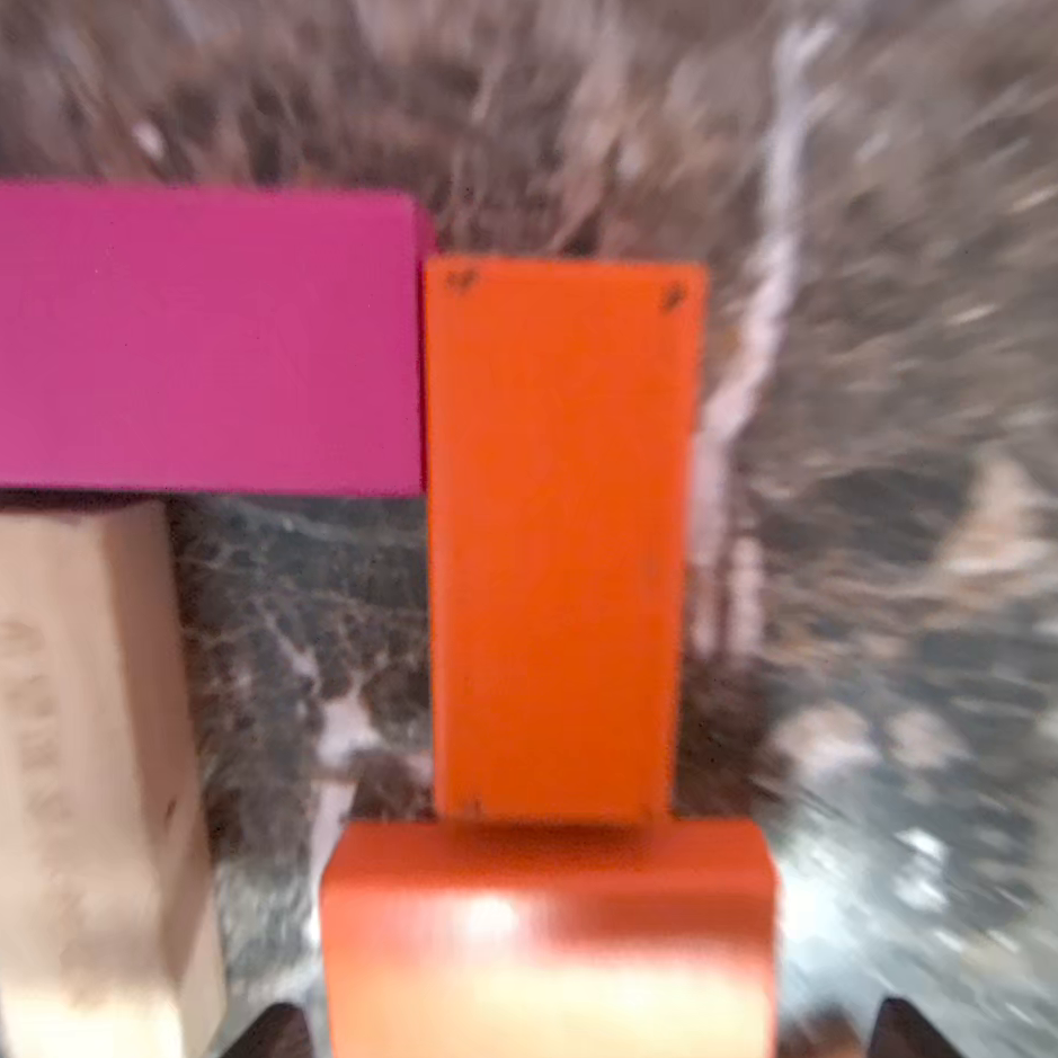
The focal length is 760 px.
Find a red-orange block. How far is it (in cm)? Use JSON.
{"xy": [521, 949], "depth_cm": 9.8}
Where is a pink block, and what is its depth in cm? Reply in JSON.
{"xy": [107, 338], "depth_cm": 7.9}
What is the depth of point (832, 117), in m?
0.087
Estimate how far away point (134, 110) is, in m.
0.087
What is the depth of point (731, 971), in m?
0.098
